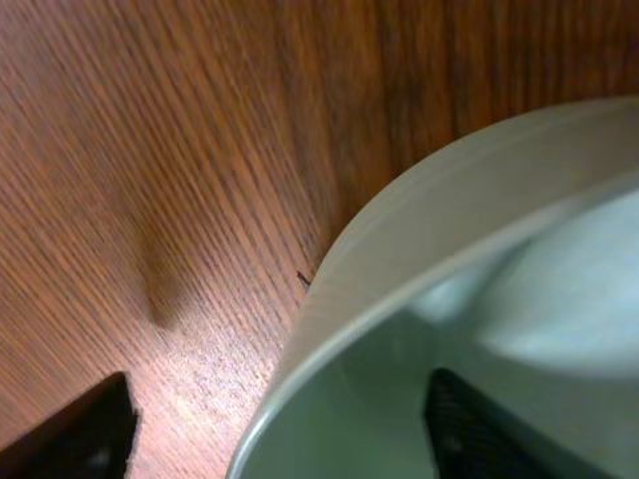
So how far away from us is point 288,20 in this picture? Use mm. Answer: 69 millimetres
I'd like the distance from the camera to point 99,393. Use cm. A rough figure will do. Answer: 8 centimetres
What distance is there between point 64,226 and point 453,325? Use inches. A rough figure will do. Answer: 3 inches
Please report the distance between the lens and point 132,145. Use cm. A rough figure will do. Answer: 8 centimetres
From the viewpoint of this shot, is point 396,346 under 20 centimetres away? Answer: yes
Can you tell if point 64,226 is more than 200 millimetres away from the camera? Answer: no
